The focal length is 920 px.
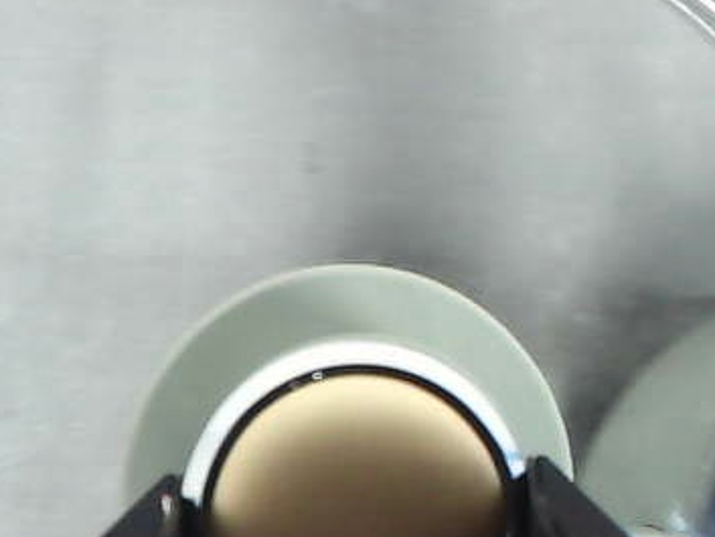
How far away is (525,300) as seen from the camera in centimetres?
43.0

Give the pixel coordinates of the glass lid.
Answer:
(302, 191)

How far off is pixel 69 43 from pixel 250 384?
14.83 inches

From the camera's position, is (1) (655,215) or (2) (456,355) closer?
(2) (456,355)

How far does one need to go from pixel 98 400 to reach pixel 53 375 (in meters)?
0.023

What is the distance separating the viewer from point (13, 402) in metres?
0.415

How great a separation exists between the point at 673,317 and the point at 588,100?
4.44 inches

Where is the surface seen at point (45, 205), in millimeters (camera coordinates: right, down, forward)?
(-146, -29, 433)

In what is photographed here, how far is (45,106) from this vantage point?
1.450ft

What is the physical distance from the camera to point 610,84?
452mm

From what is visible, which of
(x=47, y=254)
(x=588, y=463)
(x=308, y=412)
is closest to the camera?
(x=308, y=412)

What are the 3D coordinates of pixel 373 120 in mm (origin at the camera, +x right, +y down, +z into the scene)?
(8, -72, 446)

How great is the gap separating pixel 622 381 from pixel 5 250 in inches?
11.49

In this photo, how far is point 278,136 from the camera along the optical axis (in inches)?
17.43

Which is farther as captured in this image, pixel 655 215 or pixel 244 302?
pixel 655 215

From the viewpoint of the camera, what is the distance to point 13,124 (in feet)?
1.443

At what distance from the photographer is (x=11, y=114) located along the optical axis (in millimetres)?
441

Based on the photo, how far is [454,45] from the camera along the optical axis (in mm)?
454
